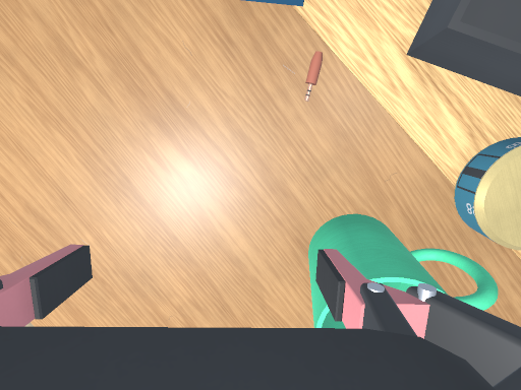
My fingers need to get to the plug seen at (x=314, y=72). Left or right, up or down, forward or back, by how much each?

right: 7.0cm; up: 10.7cm; forward: 12.2cm

